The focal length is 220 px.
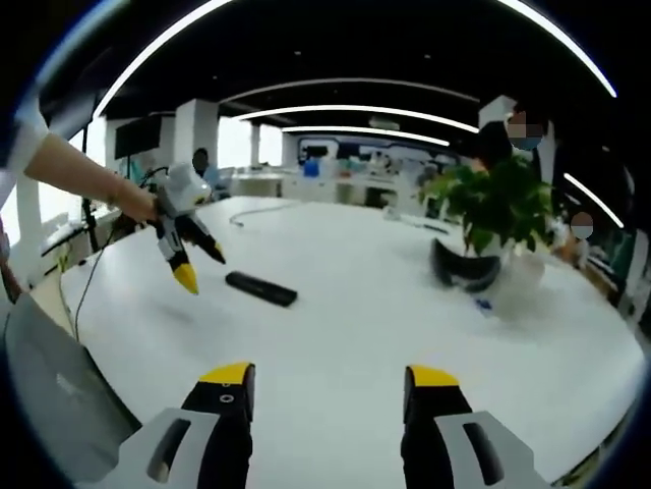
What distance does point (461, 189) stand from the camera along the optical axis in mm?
420

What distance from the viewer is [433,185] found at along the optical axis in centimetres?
51.8

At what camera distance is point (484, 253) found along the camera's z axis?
39.2 cm

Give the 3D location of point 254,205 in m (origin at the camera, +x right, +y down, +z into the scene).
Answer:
(-0.374, -0.299, 1.048)

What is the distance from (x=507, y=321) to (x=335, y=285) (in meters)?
0.361

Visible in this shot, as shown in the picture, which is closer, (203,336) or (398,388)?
(398,388)

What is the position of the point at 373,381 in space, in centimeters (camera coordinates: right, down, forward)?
(5.4, 13.7, 21.8)

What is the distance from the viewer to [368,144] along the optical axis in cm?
464.3

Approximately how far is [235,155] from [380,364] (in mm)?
5242

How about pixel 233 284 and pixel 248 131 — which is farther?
pixel 248 131

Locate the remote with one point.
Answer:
[260,287]

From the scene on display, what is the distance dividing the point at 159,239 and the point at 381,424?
1.264 ft

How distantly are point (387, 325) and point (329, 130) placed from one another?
5.579m

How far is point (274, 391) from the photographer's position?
19.9cm

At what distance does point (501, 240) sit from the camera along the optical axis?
35.5 cm

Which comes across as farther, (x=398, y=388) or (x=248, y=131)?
(x=248, y=131)

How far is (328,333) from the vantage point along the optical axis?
0.953ft

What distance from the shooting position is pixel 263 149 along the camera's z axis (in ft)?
15.914
